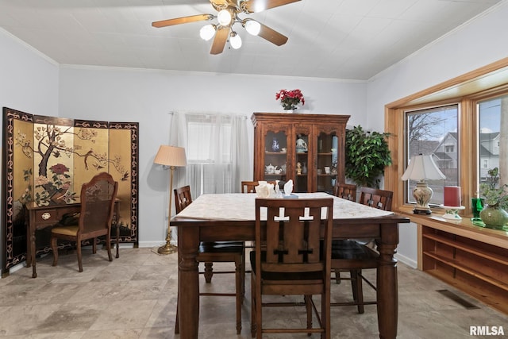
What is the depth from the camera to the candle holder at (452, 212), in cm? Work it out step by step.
Opposite edges: (439, 206), (465, 207)
Real size across the view ≈ 27.3 cm
Size in the image = √((465 - 439)² + (207 - 206)²) = 26 px
Focal length ≈ 250 px
Distance = focal length × real size / size in the image = 250 × 27.3 / 26 = 262.5 cm
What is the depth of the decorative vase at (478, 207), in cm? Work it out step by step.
Opposite edges: (477, 197), (478, 217)
Real size across the view ≈ 20.4 cm
Size in the image = √((478 - 477)² + (217 - 197)²) = 20 px
Distance = focal length × real size / size in the image = 250 × 20.4 / 20 = 255.0 cm
